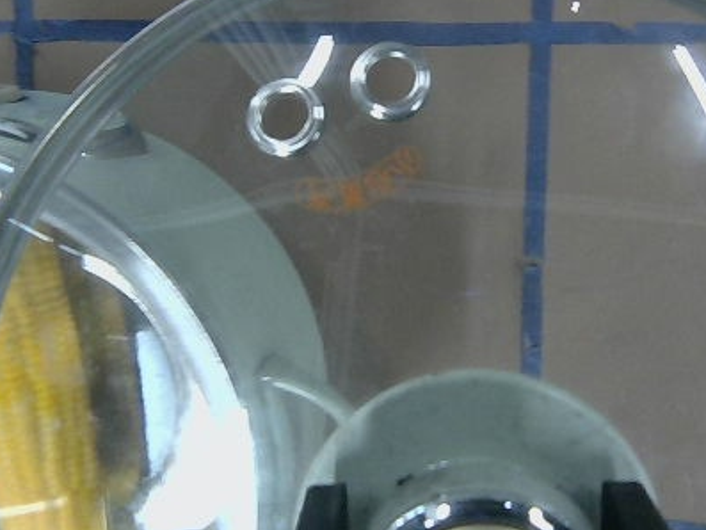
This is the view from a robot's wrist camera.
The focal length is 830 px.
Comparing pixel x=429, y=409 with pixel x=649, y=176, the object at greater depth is pixel x=649, y=176.
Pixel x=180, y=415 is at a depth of 27.1 centimetres.
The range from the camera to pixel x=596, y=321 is 38.5 centimetres.
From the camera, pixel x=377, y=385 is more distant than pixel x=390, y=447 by 24.4 centimetres.
